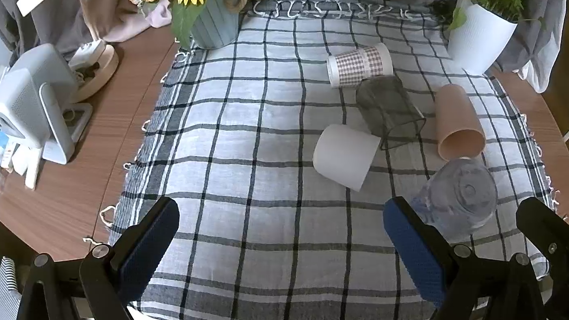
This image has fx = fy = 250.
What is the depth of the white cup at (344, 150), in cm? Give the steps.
Actual span ≈ 6.1 cm
Endpoints: (333, 180), (353, 129)
Apparent span = √((353 - 333)² + (180 - 129)²) = 55 px
Depth = focal length · actual span / apparent span = 250 · 6.1 / 55 = 27.7 cm
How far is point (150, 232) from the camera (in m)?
0.08
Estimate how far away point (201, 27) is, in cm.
42.8
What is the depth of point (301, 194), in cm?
29.7
